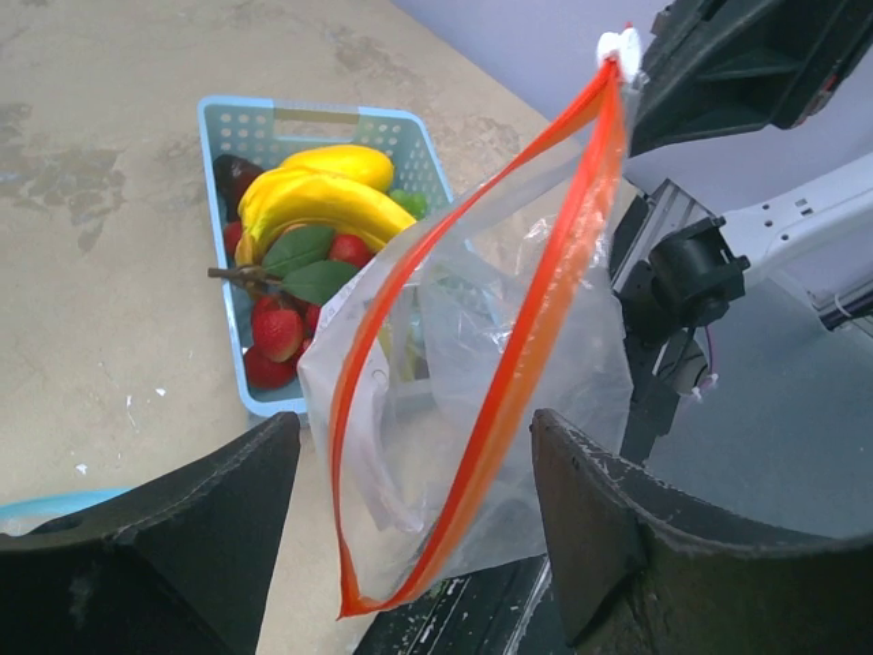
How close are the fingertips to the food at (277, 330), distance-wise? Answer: It measures 0.259 m.
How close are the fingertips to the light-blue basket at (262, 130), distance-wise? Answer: It measures 0.427 m.
